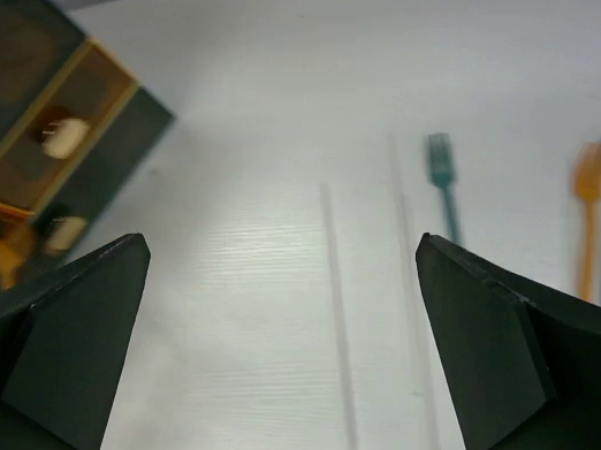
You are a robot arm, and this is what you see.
**Question:** If you had to nudge the teal fork near column 442, row 176 out of the gripper's reach, which direction, right or left, in the camera frame would you nudge it?
[A] left
[B] right
**Answer:** B

**Question:** If you push the orange fork near column 591, row 166 sideways from its right side, as seen from the camera, does it move toward the gripper or away from the gripper?
[A] away from the gripper
[B] toward the gripper
**Answer:** B

**Question:** Suppose the picture is rotated 270 degrees clockwise. Is the teal handle near column 448, row 200 then in the bottom or top half?
[A] top
[B] bottom
**Answer:** A

**Question:** In a horizontally flipped copy of this photo, which side would the teal handle near column 448, row 200 be on compared with the orange fork near column 591, row 166, right or left?
[A] left
[B] right
**Answer:** B

**Question:** Relative to the gripper, which way, right or left in the camera view, is the teal fork near column 442, row 176's sideways misalignment?
[A] left
[B] right
**Answer:** B

